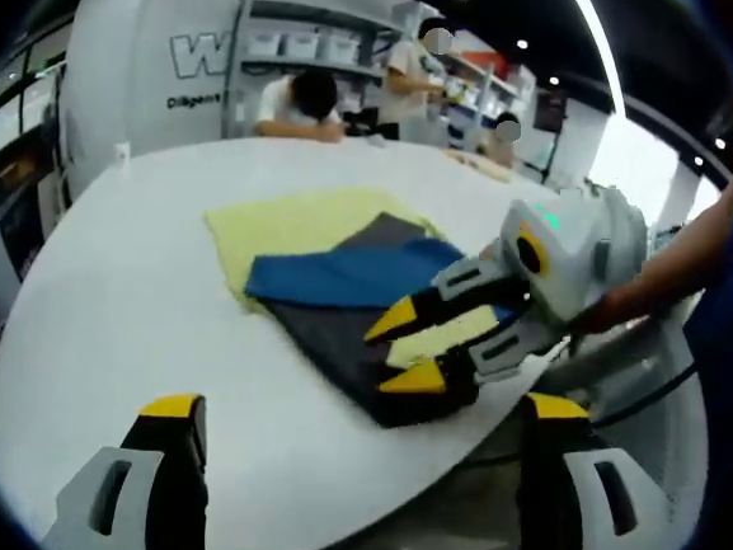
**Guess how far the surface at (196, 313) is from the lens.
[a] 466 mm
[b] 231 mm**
[b] 231 mm

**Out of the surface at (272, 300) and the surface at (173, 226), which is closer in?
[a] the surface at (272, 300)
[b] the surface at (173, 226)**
[a] the surface at (272, 300)

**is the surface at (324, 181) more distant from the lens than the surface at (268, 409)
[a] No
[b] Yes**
[b] Yes

